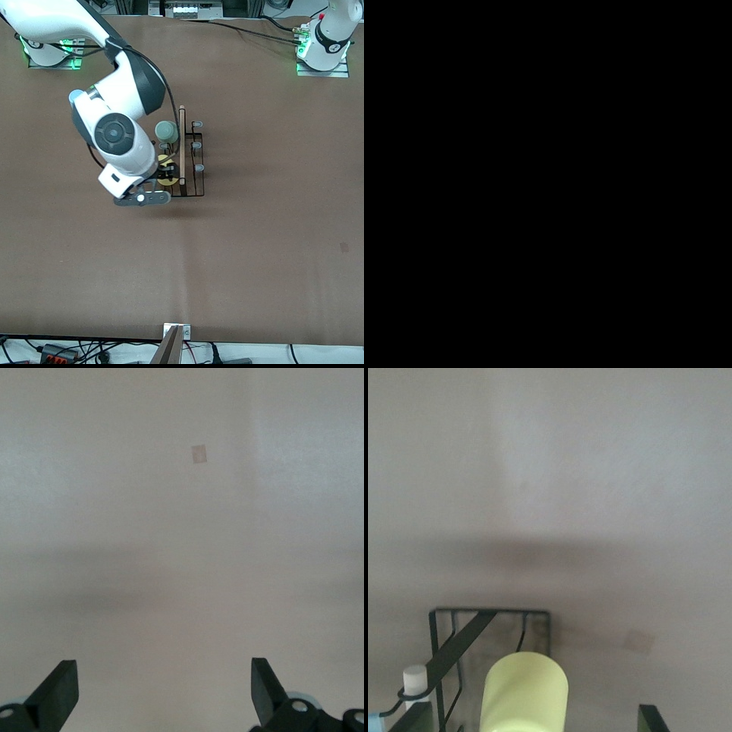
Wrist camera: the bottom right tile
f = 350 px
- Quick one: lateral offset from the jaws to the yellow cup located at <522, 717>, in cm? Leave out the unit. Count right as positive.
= -1.4
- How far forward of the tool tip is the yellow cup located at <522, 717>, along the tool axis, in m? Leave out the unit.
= 0.059
